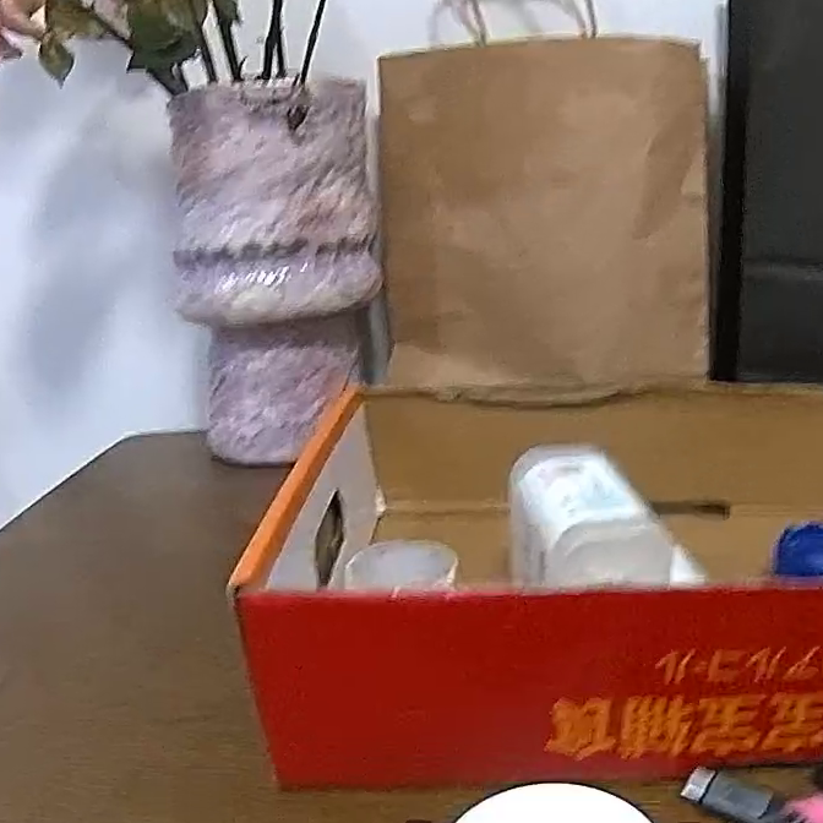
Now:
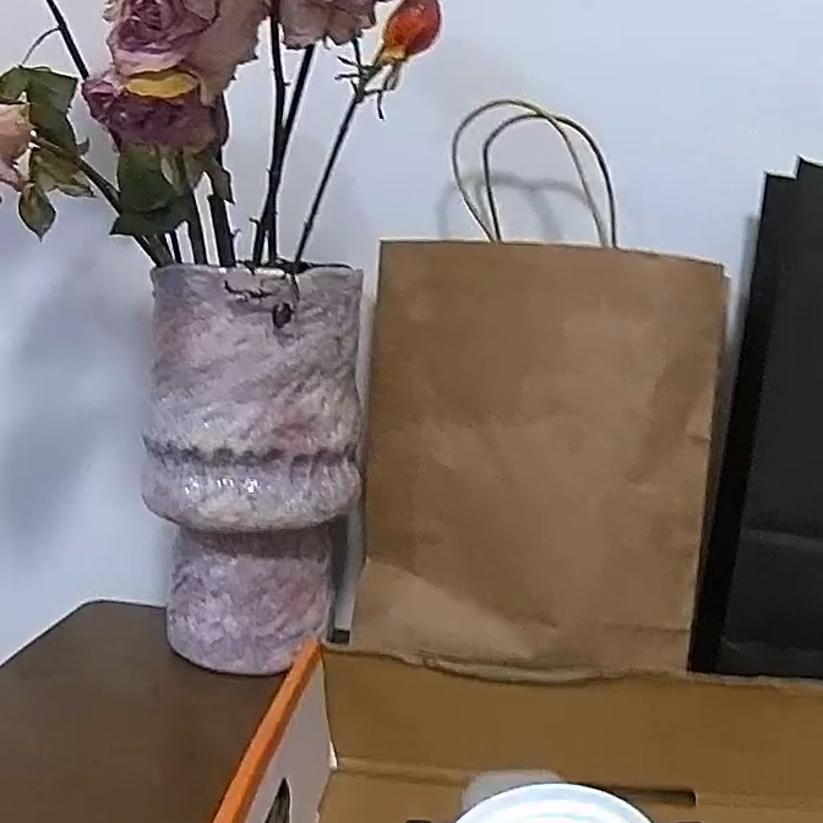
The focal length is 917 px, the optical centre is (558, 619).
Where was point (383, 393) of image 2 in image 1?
[394, 191]
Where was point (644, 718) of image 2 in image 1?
[672, 431]
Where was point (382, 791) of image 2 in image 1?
[431, 526]
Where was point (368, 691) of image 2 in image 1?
[408, 429]
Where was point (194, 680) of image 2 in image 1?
[235, 477]
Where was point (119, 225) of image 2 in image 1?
[134, 63]
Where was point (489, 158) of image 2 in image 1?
out of view
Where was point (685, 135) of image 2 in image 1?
out of view
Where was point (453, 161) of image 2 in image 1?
out of view
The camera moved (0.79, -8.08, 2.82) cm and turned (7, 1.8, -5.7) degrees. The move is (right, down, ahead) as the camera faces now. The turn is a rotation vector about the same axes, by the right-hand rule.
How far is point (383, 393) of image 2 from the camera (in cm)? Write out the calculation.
In image 1: (394, 191)
Lens distortion: too large to triangulate
Estimated depth ≈ 53.2 cm
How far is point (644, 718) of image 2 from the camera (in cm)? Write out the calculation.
In image 1: (672, 431)
Lens distortion: small
With the camera's turn undone = (672, 431) rotated by (-7, -1.8, 5.7) degrees = (653, 556)
Parallax in y = 556 − 718 = -162 px
Pixels from centre = 556 − 619 = -63 px
Depth = (focal length × move down − pixels from centre × move ahead) ÷ parallax = (917 × (-8.08) − (-63) × 2.82) ÷ (-162) = (-7409.36 − (-177.66)) ÷ (-162) = -7231.7 ÷ (-162) = 44.6 cm
